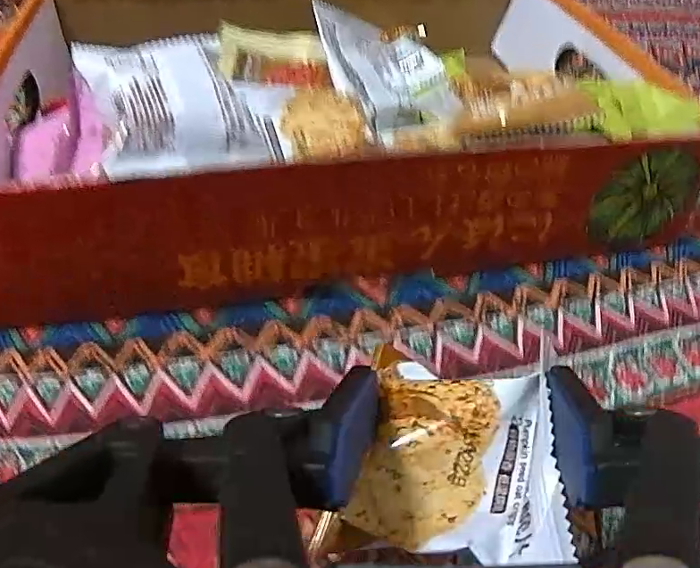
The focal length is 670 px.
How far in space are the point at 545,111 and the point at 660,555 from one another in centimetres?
21.4

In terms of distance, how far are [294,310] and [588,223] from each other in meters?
0.131

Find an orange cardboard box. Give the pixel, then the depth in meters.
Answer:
(295,248), 0.248 meters

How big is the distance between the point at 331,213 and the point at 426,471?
0.410 ft

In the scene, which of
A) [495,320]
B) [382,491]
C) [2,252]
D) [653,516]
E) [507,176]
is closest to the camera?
[653,516]

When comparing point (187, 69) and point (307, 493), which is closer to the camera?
point (307, 493)

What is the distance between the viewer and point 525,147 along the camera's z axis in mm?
236

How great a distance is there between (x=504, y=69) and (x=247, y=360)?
30.2cm

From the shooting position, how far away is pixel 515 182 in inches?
9.78

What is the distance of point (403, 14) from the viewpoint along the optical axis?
422 millimetres

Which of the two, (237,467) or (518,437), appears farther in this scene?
(518,437)

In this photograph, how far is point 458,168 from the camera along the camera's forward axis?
237 mm

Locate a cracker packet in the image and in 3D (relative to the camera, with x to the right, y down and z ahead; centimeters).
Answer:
(447, 471), at (1.9, 3.9, 13.4)

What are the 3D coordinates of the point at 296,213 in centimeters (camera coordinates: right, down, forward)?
(-1.9, -2.5, 23.6)

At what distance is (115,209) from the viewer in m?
0.217

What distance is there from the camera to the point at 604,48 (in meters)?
0.339

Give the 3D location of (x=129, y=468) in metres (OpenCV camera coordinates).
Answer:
(-0.032, 0.026, 0.088)

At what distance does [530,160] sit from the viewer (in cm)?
24.1

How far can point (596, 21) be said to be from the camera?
0.344m
